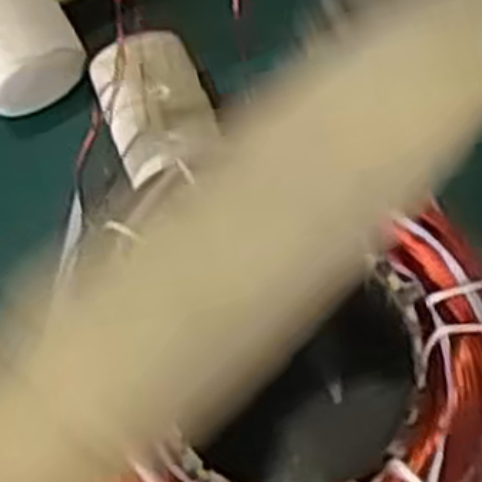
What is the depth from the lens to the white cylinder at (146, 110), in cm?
52.0
